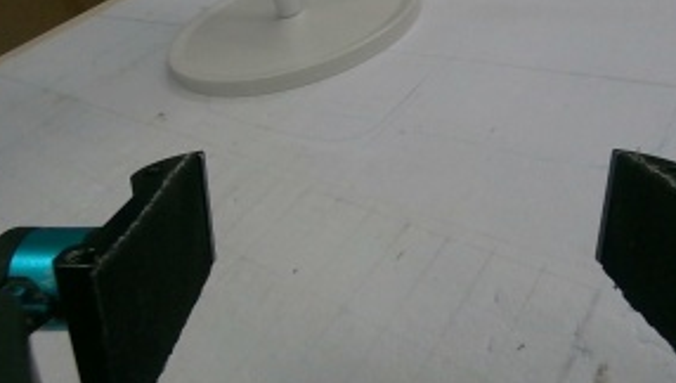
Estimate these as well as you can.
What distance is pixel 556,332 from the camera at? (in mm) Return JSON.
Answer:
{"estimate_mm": 167}
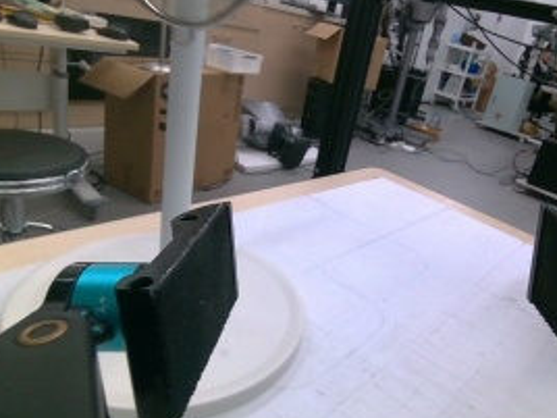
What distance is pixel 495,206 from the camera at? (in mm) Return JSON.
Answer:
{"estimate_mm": 2672}
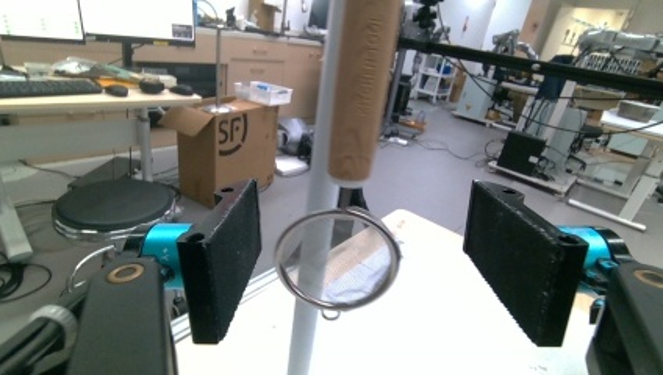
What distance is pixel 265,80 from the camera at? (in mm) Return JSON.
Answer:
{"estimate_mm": 2862}
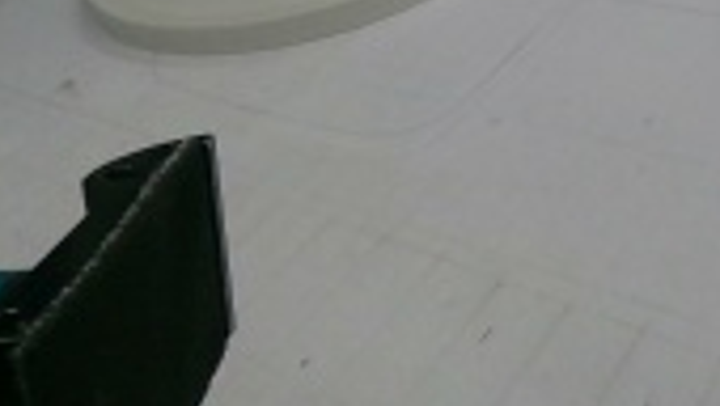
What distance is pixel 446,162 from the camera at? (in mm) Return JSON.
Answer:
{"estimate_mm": 269}
